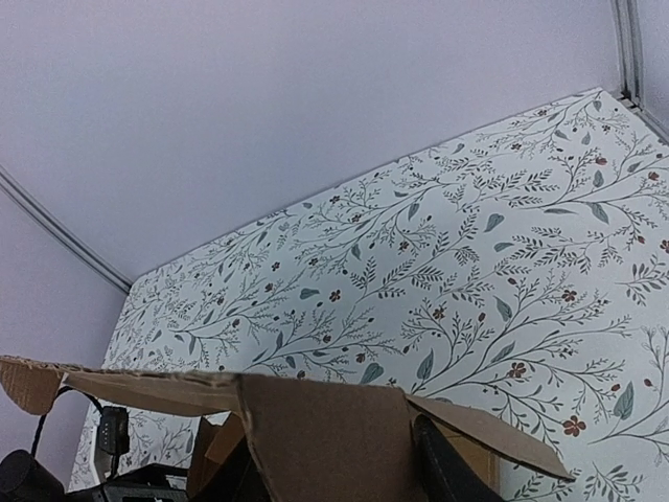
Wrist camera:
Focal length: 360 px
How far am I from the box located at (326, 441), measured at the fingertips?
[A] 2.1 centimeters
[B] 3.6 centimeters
B
